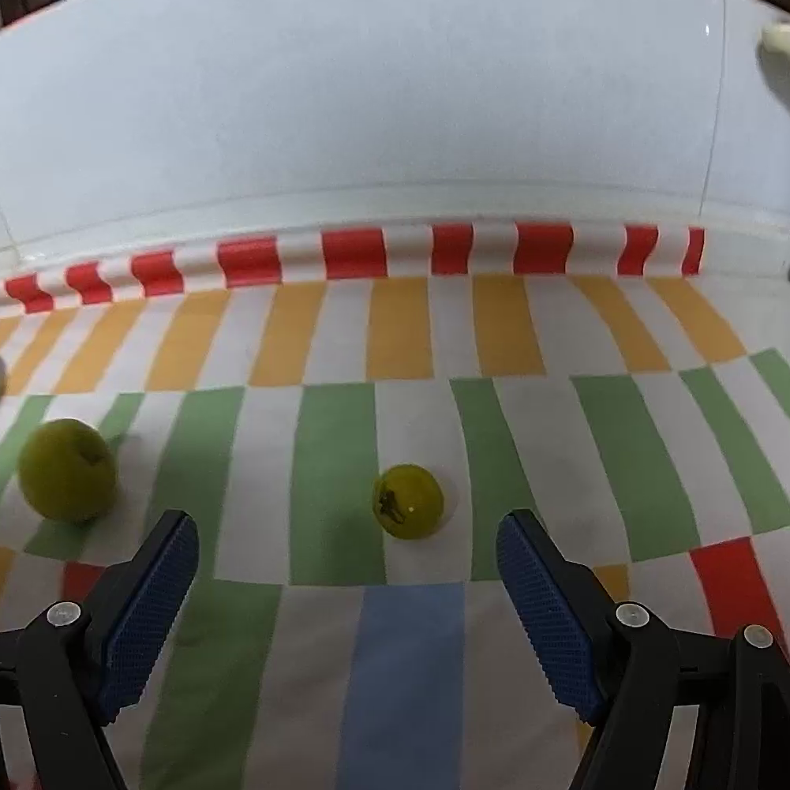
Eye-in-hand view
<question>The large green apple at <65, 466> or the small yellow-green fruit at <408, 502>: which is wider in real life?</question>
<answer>large green apple</answer>
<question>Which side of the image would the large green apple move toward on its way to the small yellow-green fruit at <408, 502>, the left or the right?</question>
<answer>right</answer>
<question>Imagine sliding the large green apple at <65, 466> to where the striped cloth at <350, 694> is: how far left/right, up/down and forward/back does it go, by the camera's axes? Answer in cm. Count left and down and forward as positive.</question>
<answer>[-12, 7, -4]</answer>
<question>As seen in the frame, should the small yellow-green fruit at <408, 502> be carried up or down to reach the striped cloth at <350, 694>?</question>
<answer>down</answer>
